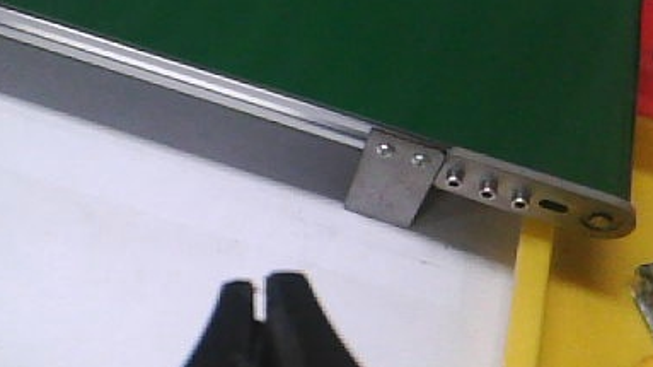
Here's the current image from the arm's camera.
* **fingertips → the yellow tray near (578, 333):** 12 inches
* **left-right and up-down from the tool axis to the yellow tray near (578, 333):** right 6 inches, down 6 inches
